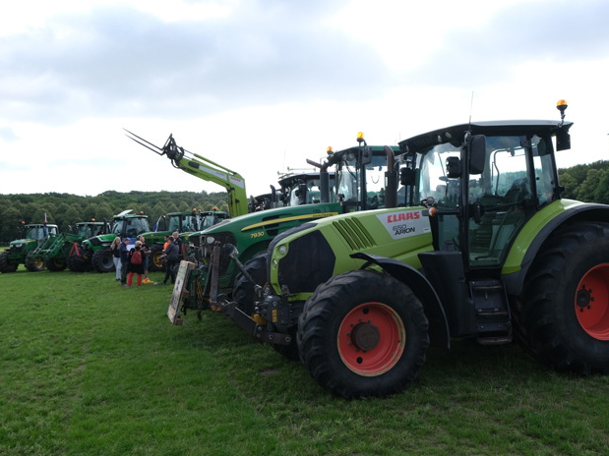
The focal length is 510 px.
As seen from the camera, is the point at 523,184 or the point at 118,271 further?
the point at 118,271

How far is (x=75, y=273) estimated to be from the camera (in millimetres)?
20556

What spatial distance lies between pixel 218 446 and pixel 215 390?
4.61 feet

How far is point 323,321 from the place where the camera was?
4.56 meters

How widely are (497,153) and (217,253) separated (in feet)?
11.4

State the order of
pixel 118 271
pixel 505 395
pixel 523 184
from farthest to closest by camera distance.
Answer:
pixel 118 271
pixel 523 184
pixel 505 395

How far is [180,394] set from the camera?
5290 mm

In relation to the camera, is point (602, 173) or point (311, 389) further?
point (602, 173)

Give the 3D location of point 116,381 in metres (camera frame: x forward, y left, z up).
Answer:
(5.82, 2.15, -1.76)

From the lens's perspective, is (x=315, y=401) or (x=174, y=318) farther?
(x=174, y=318)

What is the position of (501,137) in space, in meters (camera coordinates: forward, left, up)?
(5.65, -2.20, 1.02)

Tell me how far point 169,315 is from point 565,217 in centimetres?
488

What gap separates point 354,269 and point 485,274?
1.47 m

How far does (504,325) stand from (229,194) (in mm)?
11919

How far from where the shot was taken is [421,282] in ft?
16.4

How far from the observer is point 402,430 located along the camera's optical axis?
13.5 ft

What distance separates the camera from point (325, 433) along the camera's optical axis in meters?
4.07

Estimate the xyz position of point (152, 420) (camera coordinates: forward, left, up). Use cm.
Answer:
(455, 135, -172)

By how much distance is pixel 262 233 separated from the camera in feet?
28.5

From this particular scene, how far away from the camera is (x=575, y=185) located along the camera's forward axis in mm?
75505

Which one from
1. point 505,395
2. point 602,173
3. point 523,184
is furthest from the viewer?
point 602,173

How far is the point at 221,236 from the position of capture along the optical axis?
8.48m

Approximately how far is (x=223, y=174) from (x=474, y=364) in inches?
448
